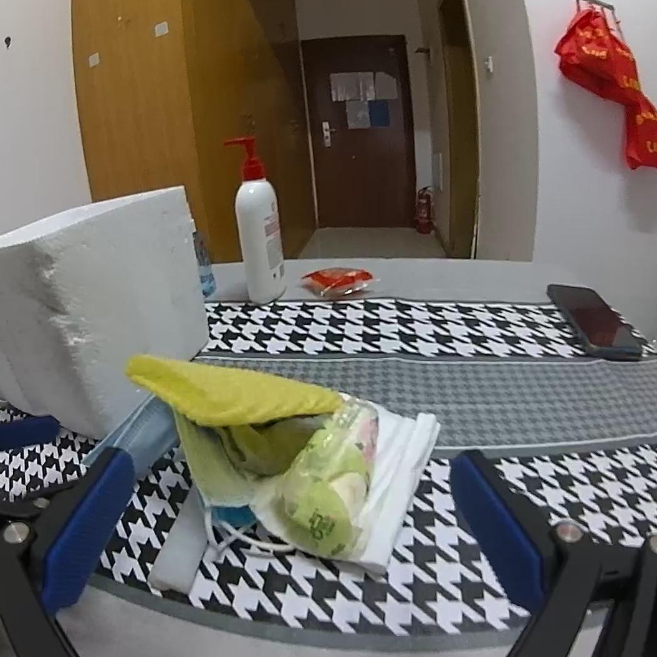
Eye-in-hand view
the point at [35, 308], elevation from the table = 0.116 m
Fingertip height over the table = 0.087 m
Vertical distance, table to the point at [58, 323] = 0.104 m
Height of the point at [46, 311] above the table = 0.113 m
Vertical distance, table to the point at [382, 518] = 0.016 m
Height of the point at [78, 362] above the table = 0.074 m
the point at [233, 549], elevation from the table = 0.000 m
